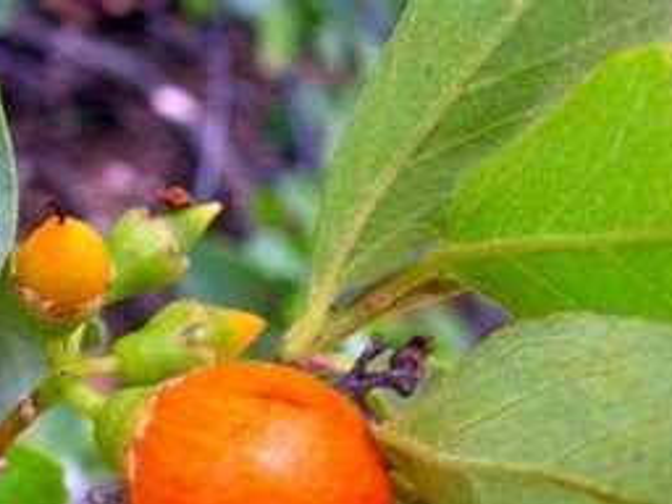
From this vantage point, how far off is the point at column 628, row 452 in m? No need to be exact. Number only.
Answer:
0.14
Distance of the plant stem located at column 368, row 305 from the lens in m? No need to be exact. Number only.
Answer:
0.18
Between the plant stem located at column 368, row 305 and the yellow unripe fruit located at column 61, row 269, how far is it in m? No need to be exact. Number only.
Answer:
0.02
